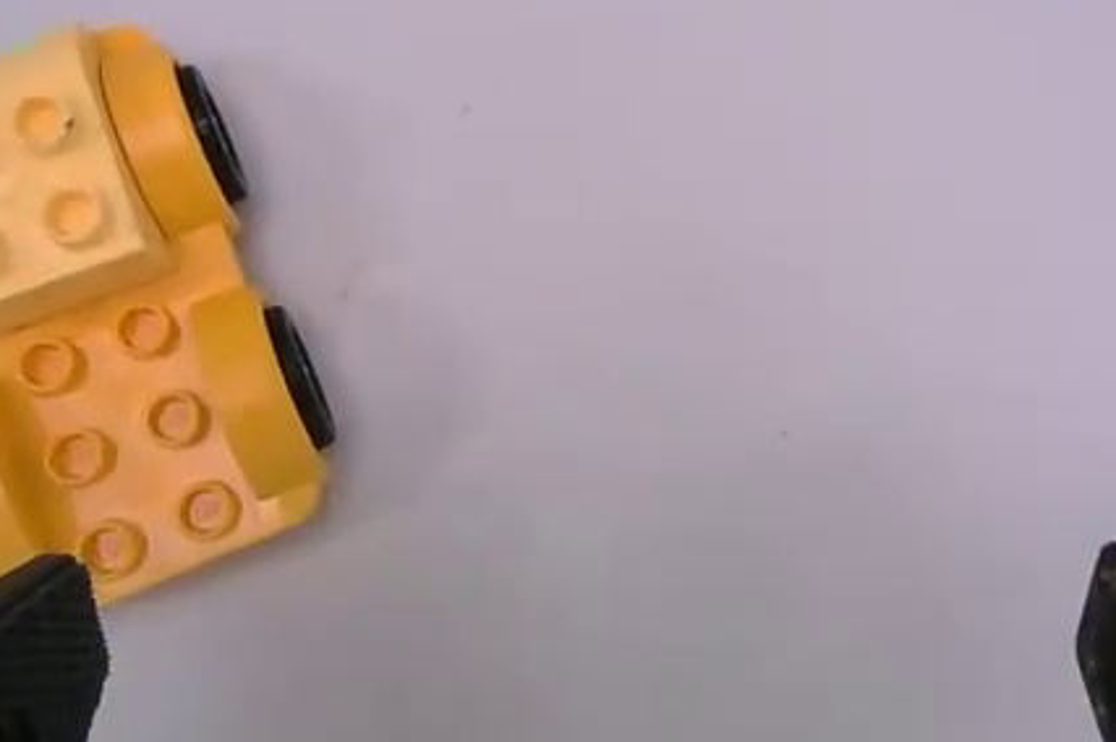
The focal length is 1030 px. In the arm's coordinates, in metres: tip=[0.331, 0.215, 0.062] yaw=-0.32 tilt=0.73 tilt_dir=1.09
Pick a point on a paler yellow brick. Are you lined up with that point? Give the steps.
Paler yellow brick: at (11, 194)
Where the gripper would land, going straight down: (514, 563)
Offset right in the picture ≈ -0.080 m
Offset up in the picture ≈ 0.057 m
Picture right, in the arm's axes = (cos(yaw), sin(yaw)) = (cos(-0.32), sin(-0.32)) = (0.949, -0.315)
Picture up, in the arm's axes = (-sin(yaw), cos(yaw)) = (0.315, 0.949)
Move = offset right * picture right + offset up * picture up = -0.080 * (0.949, -0.315) + 0.057 * (0.315, 0.949) = (-0.058, 0.079) m
Target = tip + move = (0.331, 0.215) + (-0.058, 0.079) = (0.273, 0.294) m
Distance to move = sqrt((-0.058)^2 + 0.079^2) = 0.098 m
Lined up (within 0.02 m)? 0.098 >= 0.02, so no
